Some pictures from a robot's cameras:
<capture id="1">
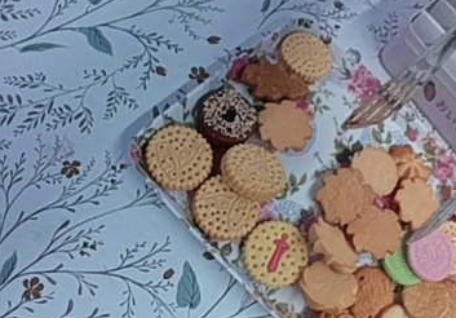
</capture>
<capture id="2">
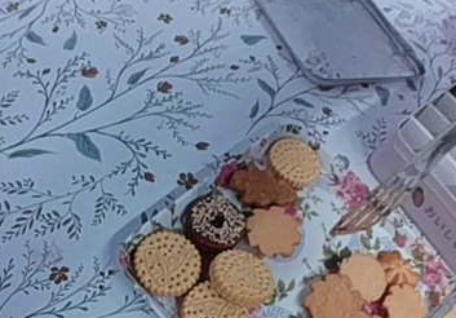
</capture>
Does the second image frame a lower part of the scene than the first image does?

no

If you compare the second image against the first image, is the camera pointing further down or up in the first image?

down

